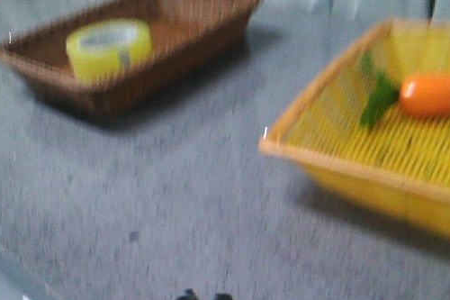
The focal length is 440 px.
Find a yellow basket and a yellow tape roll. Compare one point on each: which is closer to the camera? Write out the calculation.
Yellow basket: at (415, 170), depth: about 38.9 cm
Yellow tape roll: at (112, 53), depth: about 53.9 cm
Comparison: 38.9 < 53.9
Closer: yellow basket
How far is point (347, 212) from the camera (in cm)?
36.7
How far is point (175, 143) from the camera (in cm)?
48.0
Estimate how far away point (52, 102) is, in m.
0.593
